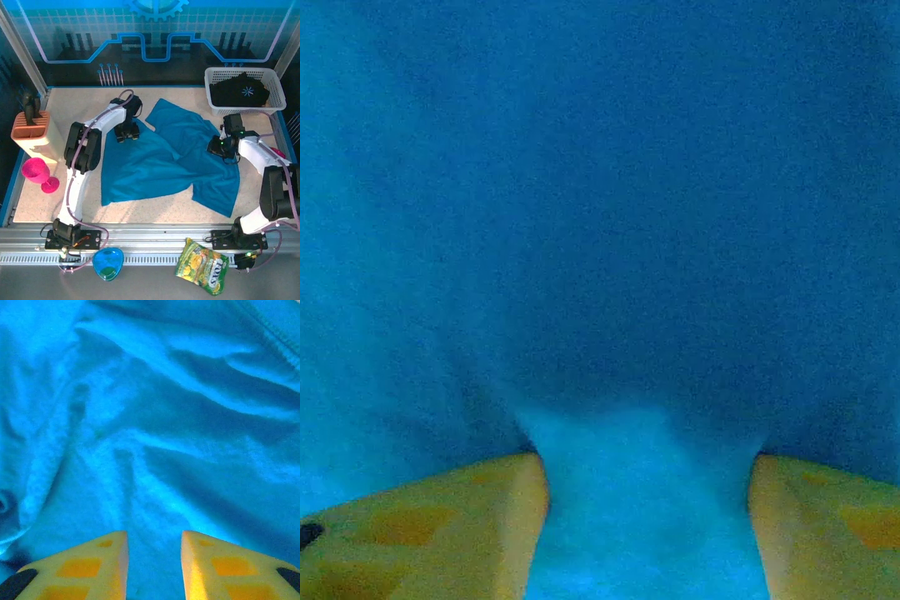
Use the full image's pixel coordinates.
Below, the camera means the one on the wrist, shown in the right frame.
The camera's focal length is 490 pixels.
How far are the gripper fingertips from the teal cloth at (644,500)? Something like 0.4 cm.
